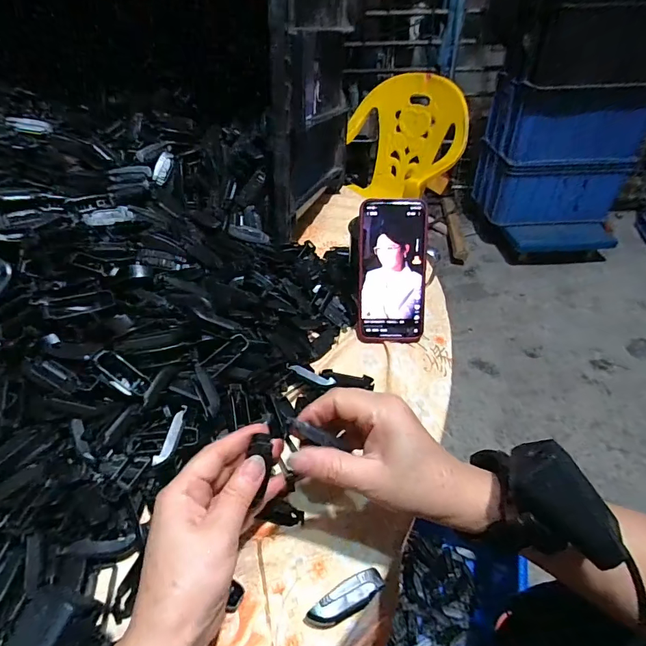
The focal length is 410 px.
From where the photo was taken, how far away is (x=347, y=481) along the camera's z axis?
0.248 metres

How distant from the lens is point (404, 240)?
46.5 cm

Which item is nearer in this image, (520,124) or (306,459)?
(306,459)

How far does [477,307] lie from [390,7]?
179.2cm

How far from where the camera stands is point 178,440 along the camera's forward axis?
0.331 meters

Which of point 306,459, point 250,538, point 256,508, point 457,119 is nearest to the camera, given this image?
point 306,459

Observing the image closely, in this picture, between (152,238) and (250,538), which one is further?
(152,238)

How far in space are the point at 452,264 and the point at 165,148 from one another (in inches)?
77.06

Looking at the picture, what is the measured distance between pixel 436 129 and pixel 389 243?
4.572ft

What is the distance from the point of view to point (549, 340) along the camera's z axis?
5.358 ft

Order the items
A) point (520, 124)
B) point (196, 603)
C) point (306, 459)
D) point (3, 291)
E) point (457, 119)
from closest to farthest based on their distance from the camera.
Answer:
1. point (196, 603)
2. point (306, 459)
3. point (3, 291)
4. point (457, 119)
5. point (520, 124)

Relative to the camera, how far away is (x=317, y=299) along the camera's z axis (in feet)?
1.589

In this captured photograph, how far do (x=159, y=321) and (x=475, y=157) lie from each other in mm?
2457

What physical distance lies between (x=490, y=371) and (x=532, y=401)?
20.6cm

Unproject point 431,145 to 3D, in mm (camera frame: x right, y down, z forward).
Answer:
(441, -722, 1647)

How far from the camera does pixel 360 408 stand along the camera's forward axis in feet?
0.855

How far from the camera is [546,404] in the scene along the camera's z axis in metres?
1.396

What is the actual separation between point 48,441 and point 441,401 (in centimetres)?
35.6

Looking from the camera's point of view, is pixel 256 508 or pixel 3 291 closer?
pixel 256 508

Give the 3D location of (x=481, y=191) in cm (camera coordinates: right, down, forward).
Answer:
(85.5, -71.1, 218.5)

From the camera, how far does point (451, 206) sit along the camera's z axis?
8.400ft

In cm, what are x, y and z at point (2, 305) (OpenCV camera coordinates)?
(-29.3, -1.6, 37.1)

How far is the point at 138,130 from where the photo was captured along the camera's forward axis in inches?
21.85
